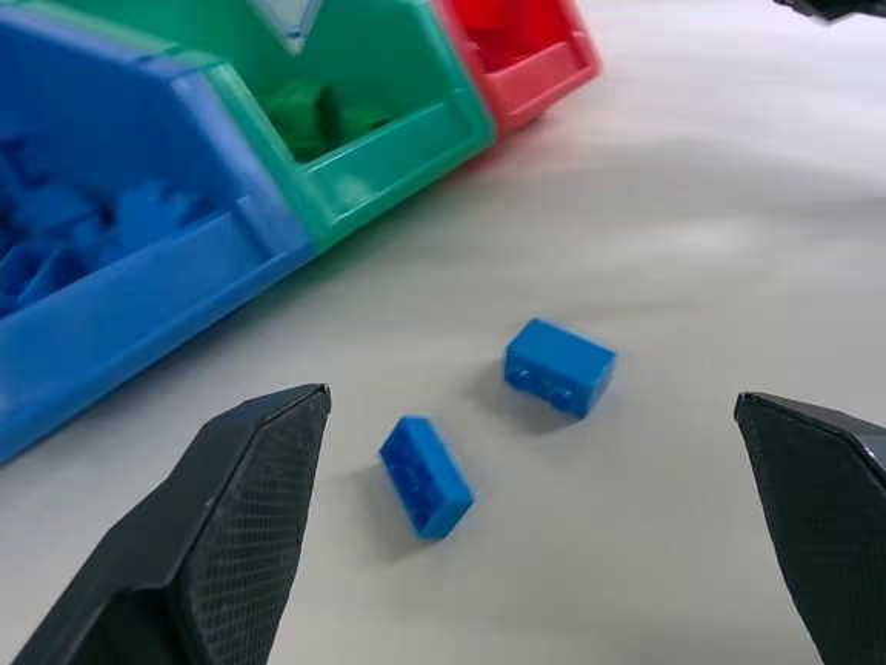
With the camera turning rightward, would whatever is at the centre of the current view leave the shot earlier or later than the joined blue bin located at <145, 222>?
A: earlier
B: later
B
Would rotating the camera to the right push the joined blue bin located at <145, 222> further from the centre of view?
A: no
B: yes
B
